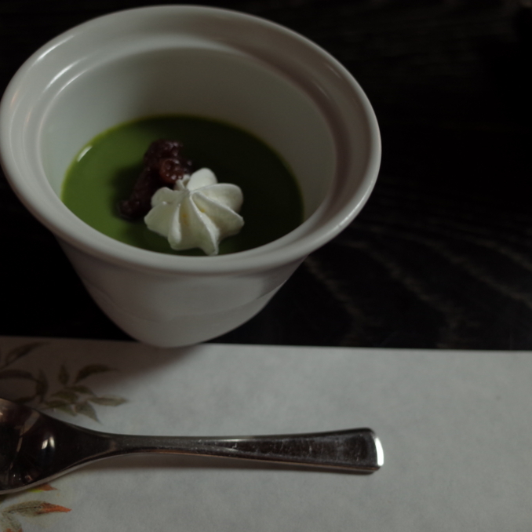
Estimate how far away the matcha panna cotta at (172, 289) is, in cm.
18.6
